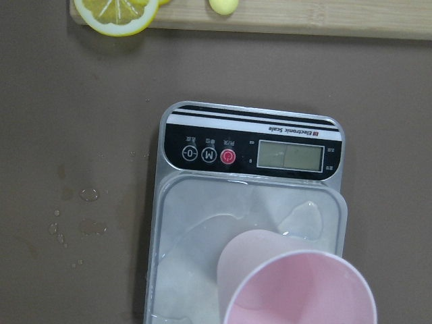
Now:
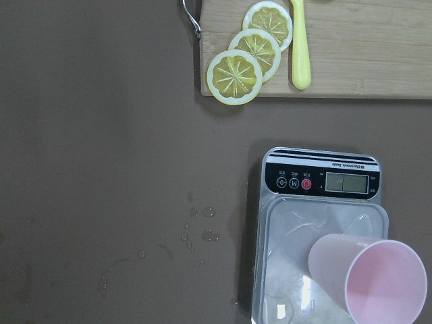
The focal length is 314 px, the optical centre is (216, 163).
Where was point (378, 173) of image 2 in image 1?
[339, 144]
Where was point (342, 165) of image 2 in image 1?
[284, 130]
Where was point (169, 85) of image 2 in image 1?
[28, 8]
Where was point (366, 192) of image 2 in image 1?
[320, 170]
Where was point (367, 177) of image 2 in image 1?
[322, 148]
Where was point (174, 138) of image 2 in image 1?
[36, 86]
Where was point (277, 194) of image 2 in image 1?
[179, 170]
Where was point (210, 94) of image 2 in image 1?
[81, 19]
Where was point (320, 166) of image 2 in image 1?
[251, 131]
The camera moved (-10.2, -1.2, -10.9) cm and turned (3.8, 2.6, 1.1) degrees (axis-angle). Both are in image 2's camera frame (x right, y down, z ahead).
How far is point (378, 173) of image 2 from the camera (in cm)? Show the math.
In image 1: (339, 144)
Lens distortion: small
Corrected for the turn = (339, 144) rotated by (-3.8, -2.6, -1.1) degrees = (322, 163)
Parallax in x = 322 - 378 = -56 px
Pixels from centre = 322 - 216 = 106 px
Depth = (focal length × move right - pixels from centre × move ahead) / parallax = (314 × (-10.2) - 106 × (-10.9)) / (-56) = (-3202.8 - (-1155.4)) / (-56) = -2047.4 / (-56) = 36.6 cm
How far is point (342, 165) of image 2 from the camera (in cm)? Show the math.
In image 1: (284, 130)
Lens distortion: small
Corrected for the turn = (284, 130) rotated by (-3.8, -2.6, -1.1) degrees = (268, 150)
Parallax in x = 268 - 342 = -74 px
Pixels from centre = 268 - 216 = 52 px
Depth = (focal length × move right - pixels from centre × move ahead) / parallax = (314 × (-10.2) - 52 × (-10.9)) / (-74) = (-3202.8 - (-566.8)) / (-74) = -2636 / (-74) = 35.6 cm
